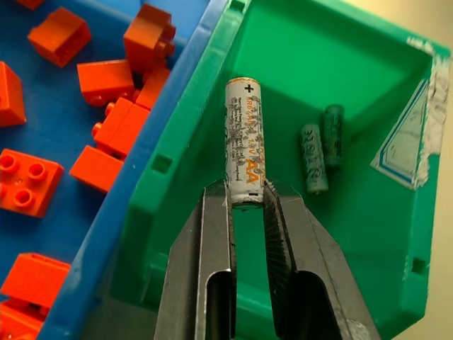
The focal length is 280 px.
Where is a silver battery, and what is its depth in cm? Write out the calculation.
Location: (244, 134)
Opposite edges: (226, 141), (263, 141)
Size in pixels = 263 - 226 = 37 px
True size ≈ 1.4 cm
Distance = focal length · true size / size in pixels = 280 · 1.4 / 37 = 10.6 cm
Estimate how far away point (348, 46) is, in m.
0.17
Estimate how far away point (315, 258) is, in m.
0.06
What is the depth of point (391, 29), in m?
0.16
